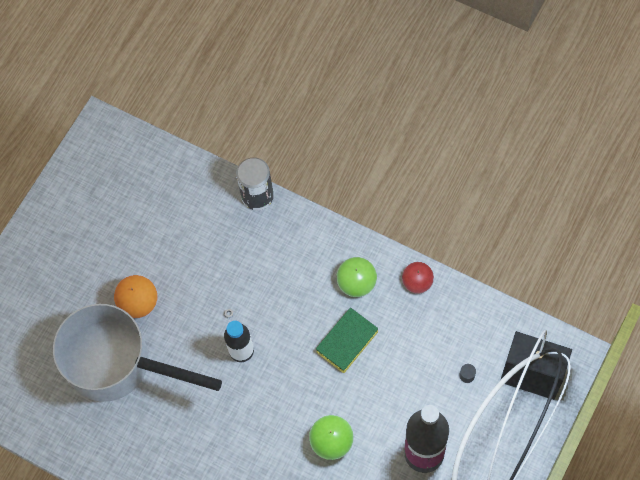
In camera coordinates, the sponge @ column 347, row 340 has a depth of 2.67 metres.
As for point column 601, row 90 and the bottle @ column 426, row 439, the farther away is point column 601, row 90.
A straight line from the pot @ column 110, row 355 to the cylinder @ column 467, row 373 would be 0.69 metres long.
